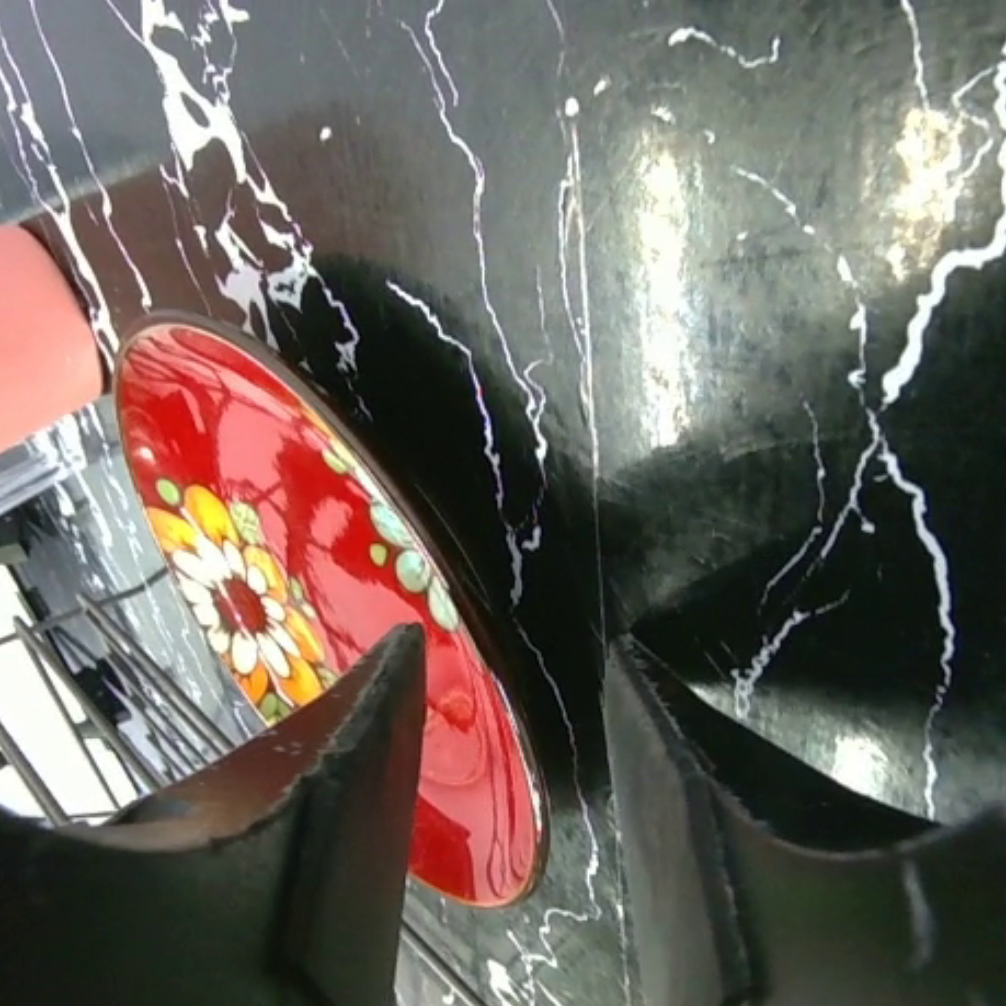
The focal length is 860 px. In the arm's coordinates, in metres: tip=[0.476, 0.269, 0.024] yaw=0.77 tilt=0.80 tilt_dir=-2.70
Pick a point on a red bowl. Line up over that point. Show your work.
Red bowl: at (299, 557)
Going straight down, the gripper lands at: (509, 640)
Error right in the image ≈ -0.084 m
Error up in the image ≈ -0.032 m (measured in the arm's xy plane; from this camera angle, the point appears above the landing spot)
Image right, in the arm's axes = (cos(yaw), sin(yaw)) = (cos(0.77), sin(0.77)) = (0.718, 0.696)
Image up, in the arm's axes = (-sin(yaw), cos(yaw)) = (-0.696, 0.718)
Move = error right · image right + error up · image up = -0.084 · (0.718, 0.696) + (-0.032) · (-0.696, 0.718) = (-0.038, -0.081) m
New position = tip + move = (0.476, 0.269) + (-0.038, -0.081) = (0.438, 0.188) m
Length of the move = √((-0.038)² + (-0.081)²) = 0.089 m
Already lined up (within 0.02 m)? 0.089 ≥ 0.02, so no
